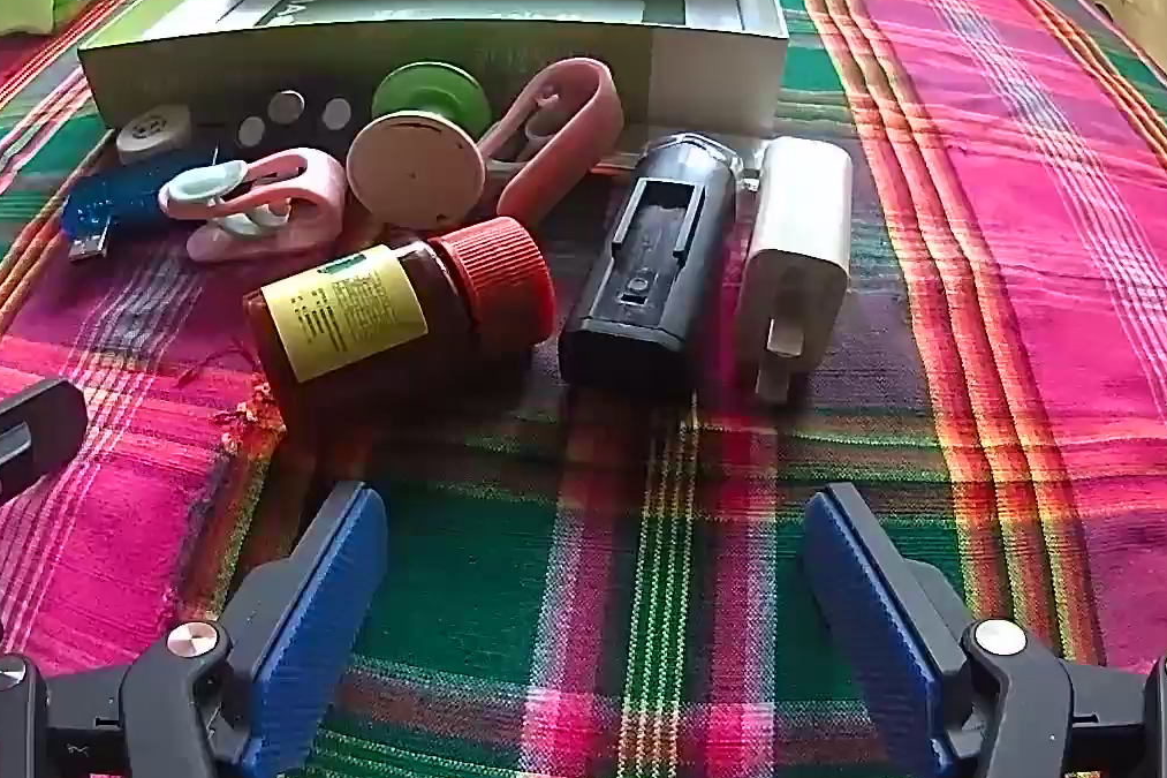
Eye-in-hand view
> After rotating the image 180 degrees, is the red cap @ (500,265) on the right or left of the white charger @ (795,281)?
1) left 2) right
2
> If we keep only the pixel columns to the right of the red cap @ (500,265)'s center, is the white charger's center kept?
1) no 2) yes
2
